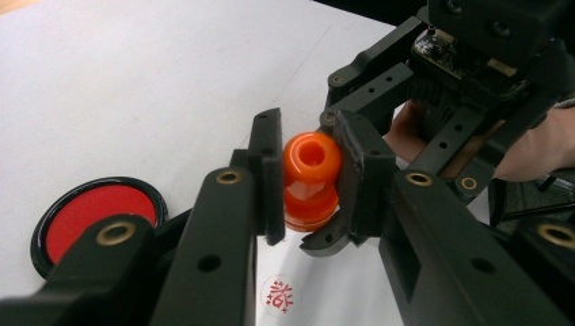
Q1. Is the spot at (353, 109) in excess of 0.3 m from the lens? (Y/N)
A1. N

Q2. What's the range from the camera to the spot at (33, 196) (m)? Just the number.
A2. 0.18

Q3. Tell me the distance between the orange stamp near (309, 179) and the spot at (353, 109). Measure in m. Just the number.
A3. 0.06

